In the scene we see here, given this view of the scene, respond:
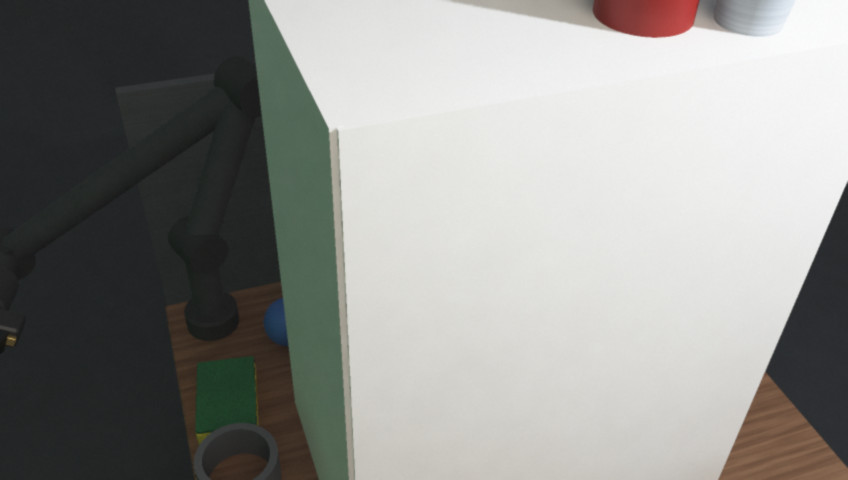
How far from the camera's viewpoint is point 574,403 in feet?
2.58

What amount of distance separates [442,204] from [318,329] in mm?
215

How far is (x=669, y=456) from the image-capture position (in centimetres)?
91.9

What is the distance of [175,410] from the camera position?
183.5 cm

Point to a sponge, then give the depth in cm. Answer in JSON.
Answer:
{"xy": [225, 394], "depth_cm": 104.1}

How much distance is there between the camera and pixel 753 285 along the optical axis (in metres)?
0.77

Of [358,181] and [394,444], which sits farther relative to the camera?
[394,444]

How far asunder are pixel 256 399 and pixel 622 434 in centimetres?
45.6

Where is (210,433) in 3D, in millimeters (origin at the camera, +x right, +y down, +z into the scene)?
(-247, 224, 976)

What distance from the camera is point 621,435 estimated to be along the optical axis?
2.802 feet

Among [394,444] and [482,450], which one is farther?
[482,450]

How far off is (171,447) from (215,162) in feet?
3.13

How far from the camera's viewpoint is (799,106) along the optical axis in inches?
25.04

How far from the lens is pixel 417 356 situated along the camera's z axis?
2.177ft

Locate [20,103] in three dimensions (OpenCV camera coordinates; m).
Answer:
(-1.330, -0.450, 2.776)

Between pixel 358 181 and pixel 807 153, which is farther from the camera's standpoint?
pixel 807 153

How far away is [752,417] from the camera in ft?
3.52

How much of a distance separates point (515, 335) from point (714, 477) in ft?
1.48
